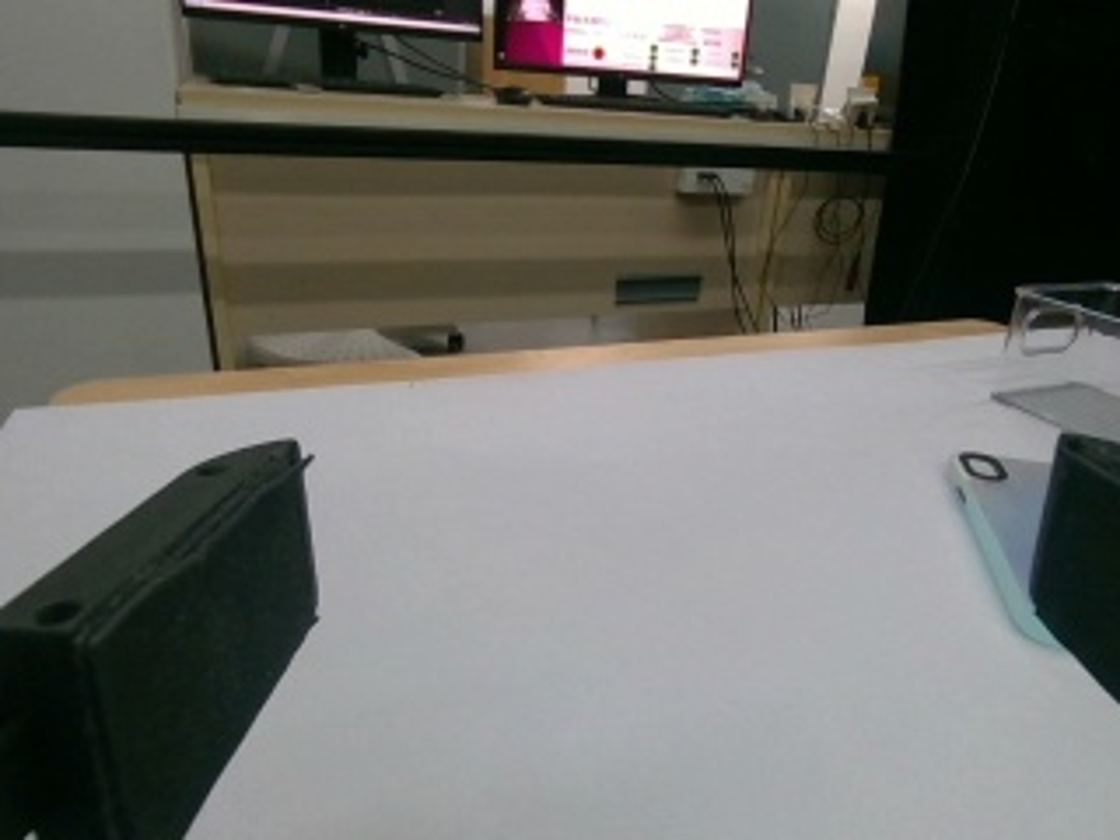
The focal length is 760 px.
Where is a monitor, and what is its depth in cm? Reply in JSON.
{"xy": [656, 43], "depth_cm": 177.7}
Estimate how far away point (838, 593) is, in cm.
28.9
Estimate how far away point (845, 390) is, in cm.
49.6
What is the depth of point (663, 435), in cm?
41.2
